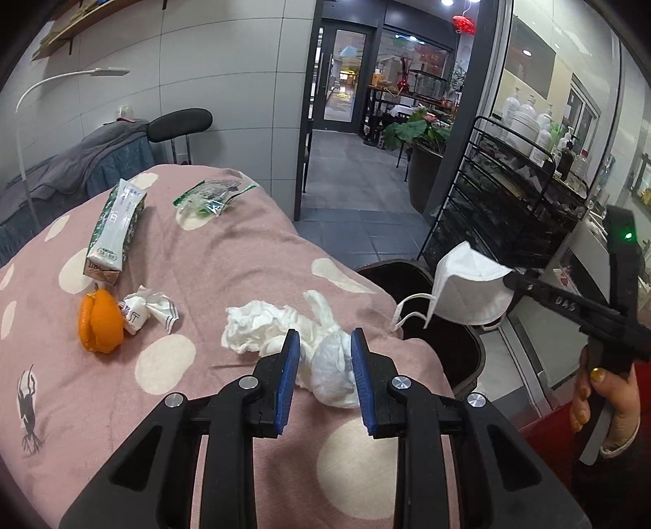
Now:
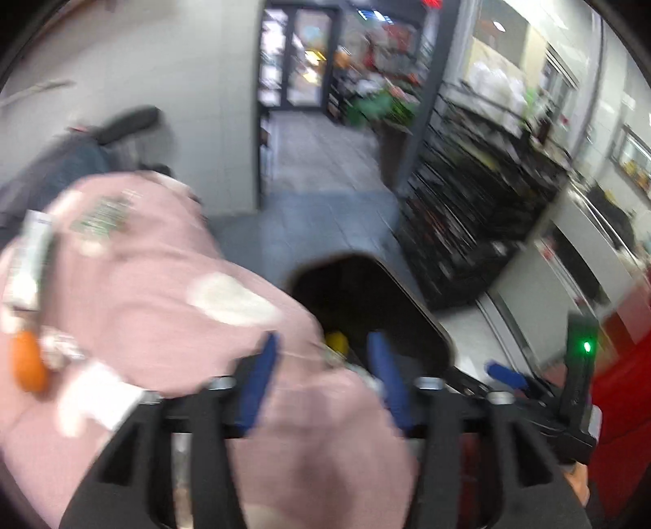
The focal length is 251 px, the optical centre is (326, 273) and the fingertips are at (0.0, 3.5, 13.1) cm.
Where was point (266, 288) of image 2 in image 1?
[356, 277]
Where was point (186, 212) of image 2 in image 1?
[277, 206]
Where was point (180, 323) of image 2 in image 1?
[312, 290]
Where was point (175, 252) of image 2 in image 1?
[291, 237]
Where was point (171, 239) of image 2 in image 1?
[281, 226]
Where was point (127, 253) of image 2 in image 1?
[239, 231]
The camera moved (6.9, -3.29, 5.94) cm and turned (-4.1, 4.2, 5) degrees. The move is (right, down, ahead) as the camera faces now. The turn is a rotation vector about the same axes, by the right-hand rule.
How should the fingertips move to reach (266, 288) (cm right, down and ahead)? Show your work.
Match in image 1: (356, 277)
Lens distortion: small
Corrected for the turn = (356, 277) rotated by (4.1, -4.2, -5) degrees = (337, 257)
Parallax in x = 337 − 266 = 71 px
Pixels from centre = 337 − 326 = 11 px
Depth = (focal length × move right − pixels from centre × move ahead) / parallax = (251 × 6.9 − 11 × 5.94) / 71 = (1731.9 − 65.34) / 71 = 1666.56 / 71 = 23.5 cm
Right of the camera ≈ -5.8 cm
Down from the camera ≈ 1.5 cm
Offset = (right, down, depth) − fingertips = (-5.8, 1.5, 23.5) − (0.0, 3.5, 13.1) = (-5.8, -2.0, 10.4) cm
Between the fingers? no
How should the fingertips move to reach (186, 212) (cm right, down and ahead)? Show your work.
Match in image 1: (277, 206)
Lens distortion: too large to triangulate
Depth by eye ≈ 25.8 cm
Right of the camera ≈ -16.7 cm
Down from the camera ≈ -7.2 cm
Offset = (right, down, depth) − fingertips = (-16.7, -7.2, 25.8) − (0.0, 3.5, 13.1) = (-16.7, -10.7, 12.7) cm
Between the fingers? no
